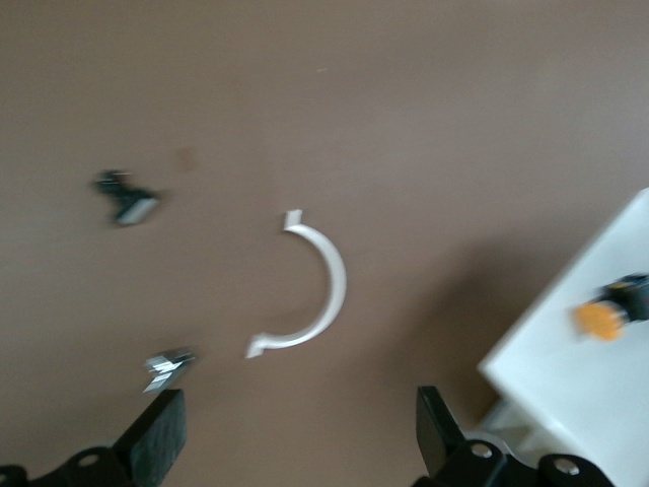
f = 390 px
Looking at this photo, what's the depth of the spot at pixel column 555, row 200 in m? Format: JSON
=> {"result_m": 0.611}
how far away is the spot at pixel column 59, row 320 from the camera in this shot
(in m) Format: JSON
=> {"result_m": 0.461}
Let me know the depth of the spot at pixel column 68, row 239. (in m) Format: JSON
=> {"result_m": 0.461}
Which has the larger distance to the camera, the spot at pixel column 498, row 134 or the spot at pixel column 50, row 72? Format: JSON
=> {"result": "spot at pixel column 498, row 134"}
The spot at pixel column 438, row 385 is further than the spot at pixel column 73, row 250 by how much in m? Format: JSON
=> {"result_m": 0.116}
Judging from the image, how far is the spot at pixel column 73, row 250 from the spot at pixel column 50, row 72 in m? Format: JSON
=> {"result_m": 0.206}
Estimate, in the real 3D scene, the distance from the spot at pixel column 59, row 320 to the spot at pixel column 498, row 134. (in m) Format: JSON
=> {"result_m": 0.639}
